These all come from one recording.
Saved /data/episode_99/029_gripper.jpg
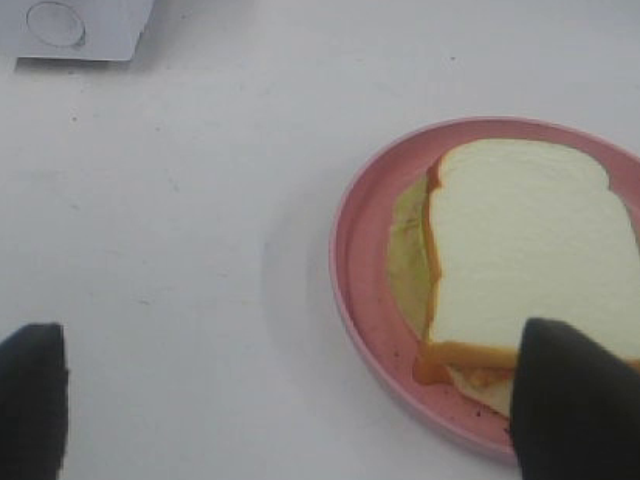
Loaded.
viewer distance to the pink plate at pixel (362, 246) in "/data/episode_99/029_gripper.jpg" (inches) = 16.9
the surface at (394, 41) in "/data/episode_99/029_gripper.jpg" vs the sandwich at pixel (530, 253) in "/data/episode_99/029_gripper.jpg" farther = surface at (394, 41) in "/data/episode_99/029_gripper.jpg"
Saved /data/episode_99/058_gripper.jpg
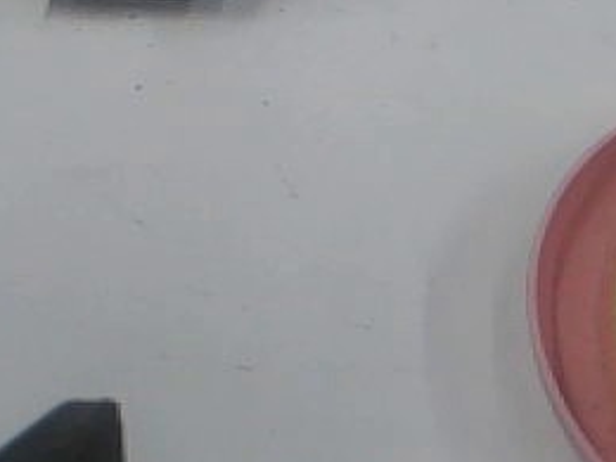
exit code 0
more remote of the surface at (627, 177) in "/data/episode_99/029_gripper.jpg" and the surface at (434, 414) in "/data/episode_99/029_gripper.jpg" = surface at (627, 177) in "/data/episode_99/029_gripper.jpg"
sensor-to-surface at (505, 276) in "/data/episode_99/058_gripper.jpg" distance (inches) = 17.2
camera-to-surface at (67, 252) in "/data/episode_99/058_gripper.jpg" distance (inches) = 18.3
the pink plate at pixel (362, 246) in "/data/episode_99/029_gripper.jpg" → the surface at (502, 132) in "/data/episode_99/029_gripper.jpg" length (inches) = 4.5
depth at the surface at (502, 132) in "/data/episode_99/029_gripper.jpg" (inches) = 18.2
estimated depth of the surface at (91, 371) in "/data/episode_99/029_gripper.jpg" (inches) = 15.3
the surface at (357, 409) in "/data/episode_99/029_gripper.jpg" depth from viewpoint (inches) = 15.1
